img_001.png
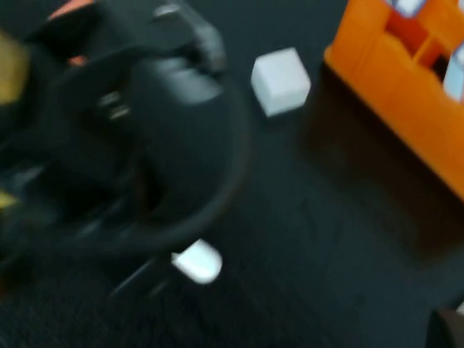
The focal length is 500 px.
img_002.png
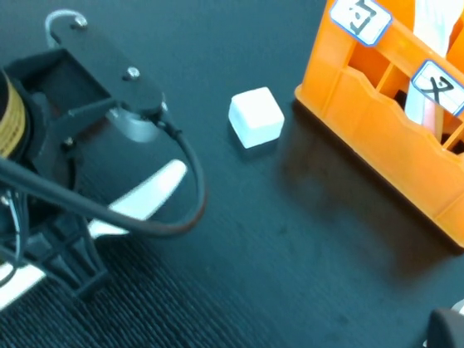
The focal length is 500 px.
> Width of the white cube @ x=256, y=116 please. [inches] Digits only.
1.7
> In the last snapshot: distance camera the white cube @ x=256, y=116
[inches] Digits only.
16.1
